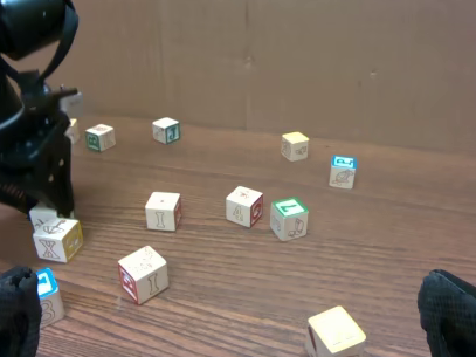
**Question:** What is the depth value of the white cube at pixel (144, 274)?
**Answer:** Maybe 30.7 centimeters.

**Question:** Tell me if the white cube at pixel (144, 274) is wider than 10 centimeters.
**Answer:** nope

